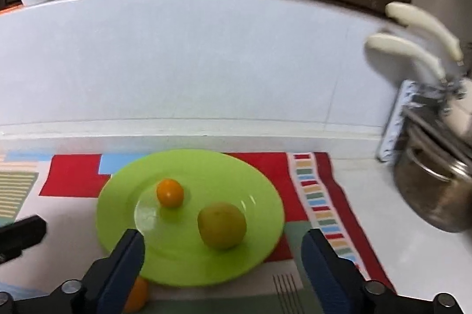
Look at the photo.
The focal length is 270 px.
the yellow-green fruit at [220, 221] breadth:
5 cm
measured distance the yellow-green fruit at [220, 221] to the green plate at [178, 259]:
6 cm
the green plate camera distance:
26 cm
